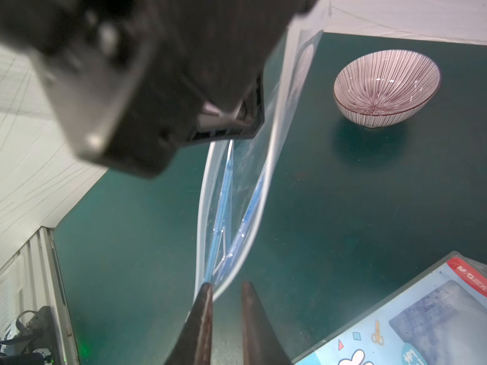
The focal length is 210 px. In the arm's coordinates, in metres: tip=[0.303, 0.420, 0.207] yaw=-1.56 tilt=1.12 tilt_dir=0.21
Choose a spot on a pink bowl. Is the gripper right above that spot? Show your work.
Pink bowl: at (385, 85)
Going straight down, the gripper lands at: (287, 318)
Offset right in the image ≈ 0.196 m
Offset up in the image ≈ 0.275 m
Image right, in the arm's axes = (cos(yaw), sin(yaw)) = (cos(-1.56), sin(-1.56)) = (0.011, -1.000)
Image up, in the arm's axes = (-sin(yaw), cos(yaw)) = (1.000, 0.011)
Move = offset right × image right + offset up × image up = 0.196 × (0.011, -1.000) + 0.275 × (1.000, 0.011) = (0.277, -0.193) m
Target = tip + move = (0.303, 0.420) + (0.277, -0.193) = (0.580, 0.227) m
Distance to move = √(0.277² + (-0.193)²) = 0.338 m
Lined up (within 0.02 m)? 0.338 ≥ 0.02, so no
